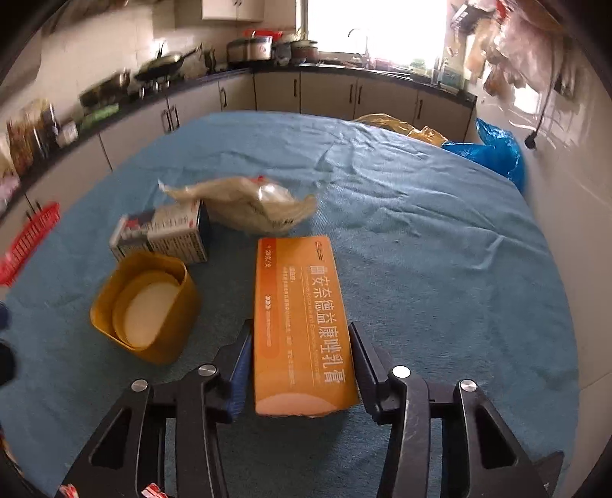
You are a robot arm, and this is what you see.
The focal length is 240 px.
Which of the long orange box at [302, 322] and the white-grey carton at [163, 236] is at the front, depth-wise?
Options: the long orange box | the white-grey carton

the long orange box

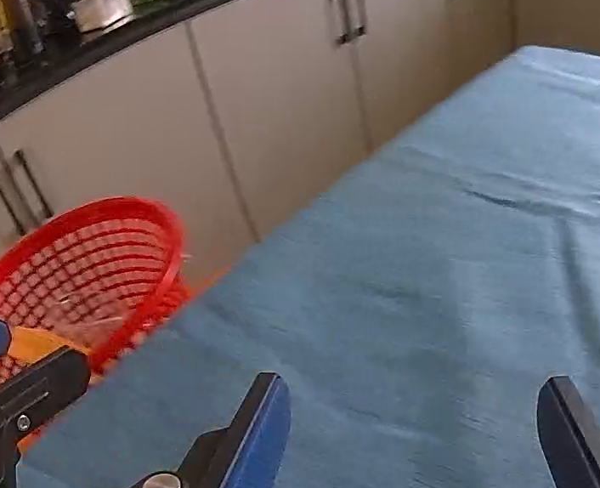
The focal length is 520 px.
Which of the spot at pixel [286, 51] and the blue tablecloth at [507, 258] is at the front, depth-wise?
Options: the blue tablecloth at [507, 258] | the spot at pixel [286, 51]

the blue tablecloth at [507, 258]

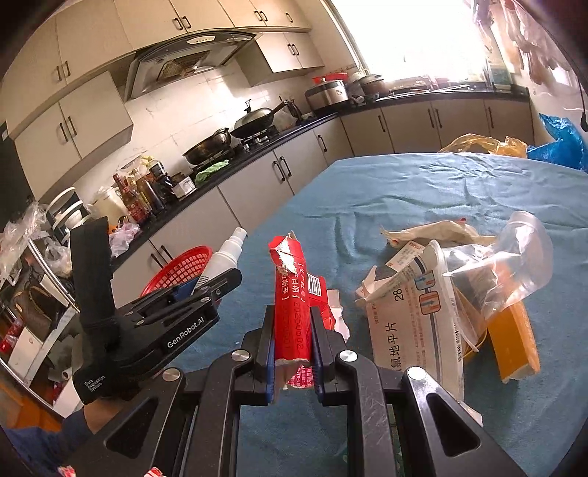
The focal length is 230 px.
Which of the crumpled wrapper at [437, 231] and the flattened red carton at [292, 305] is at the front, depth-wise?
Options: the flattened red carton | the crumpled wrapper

the flattened red carton

